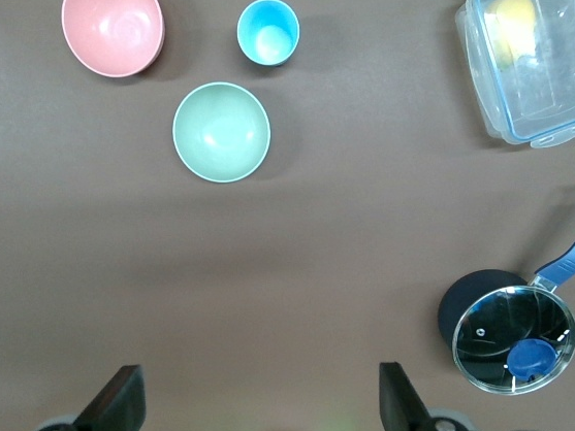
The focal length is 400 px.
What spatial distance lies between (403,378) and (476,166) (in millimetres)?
533

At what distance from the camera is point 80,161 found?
62.2 cm

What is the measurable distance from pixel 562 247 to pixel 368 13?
0.458 m

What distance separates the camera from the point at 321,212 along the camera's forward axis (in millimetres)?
618

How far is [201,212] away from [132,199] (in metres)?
0.112

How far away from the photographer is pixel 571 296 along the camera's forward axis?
62.0 centimetres

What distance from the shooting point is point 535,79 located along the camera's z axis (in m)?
0.524

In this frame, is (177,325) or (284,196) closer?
(284,196)

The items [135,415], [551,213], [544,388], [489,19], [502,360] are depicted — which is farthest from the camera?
[544,388]

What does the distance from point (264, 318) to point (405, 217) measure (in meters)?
0.279

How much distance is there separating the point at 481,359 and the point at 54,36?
30.55 inches

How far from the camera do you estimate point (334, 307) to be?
0.648m

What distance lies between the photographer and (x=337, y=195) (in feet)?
2.005

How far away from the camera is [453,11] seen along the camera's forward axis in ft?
1.808

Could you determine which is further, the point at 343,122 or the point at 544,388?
the point at 544,388

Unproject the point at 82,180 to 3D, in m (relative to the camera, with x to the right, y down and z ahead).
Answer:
(-0.324, -0.054, 0.628)

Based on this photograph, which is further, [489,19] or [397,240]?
[397,240]

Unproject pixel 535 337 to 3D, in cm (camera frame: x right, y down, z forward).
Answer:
(34.8, 17.2, 55.1)

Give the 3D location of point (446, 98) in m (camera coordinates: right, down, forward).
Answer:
(0.229, -0.169, 0.574)

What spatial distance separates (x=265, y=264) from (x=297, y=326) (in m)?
0.119

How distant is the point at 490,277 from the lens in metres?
0.595

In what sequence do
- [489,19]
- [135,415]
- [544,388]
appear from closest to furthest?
[135,415]
[489,19]
[544,388]

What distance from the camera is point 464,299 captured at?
0.574 meters
